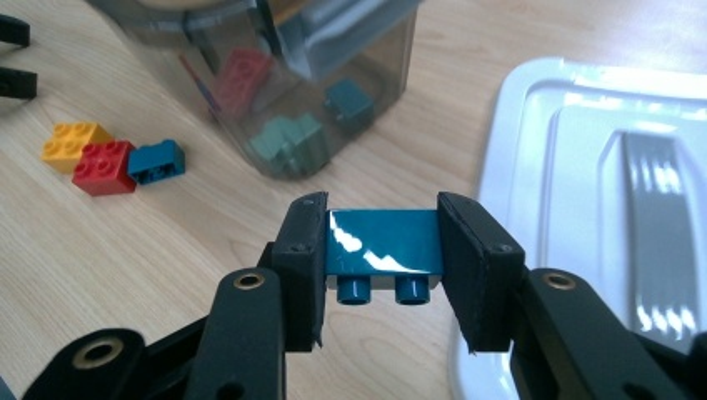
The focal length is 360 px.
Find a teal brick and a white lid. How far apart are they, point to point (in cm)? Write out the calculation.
Teal brick: pixel (157, 160), depth ≈ 23.7 cm
White lid: pixel (601, 192), depth ≈ 20.1 cm
Offset across the image ≈ 26.8 cm
Depth offset = 23.7 − 20.1 = 3.6 cm
Distance = √(offset across the image² + depth offset²) = √(26.8² + 3.6²) = 27.0 cm
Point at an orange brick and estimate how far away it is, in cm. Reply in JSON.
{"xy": [74, 144], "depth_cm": 24.5}
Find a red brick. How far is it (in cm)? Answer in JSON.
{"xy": [104, 167], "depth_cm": 23.4}
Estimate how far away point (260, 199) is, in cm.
23.1
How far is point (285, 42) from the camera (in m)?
0.13
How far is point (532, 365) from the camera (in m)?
0.07
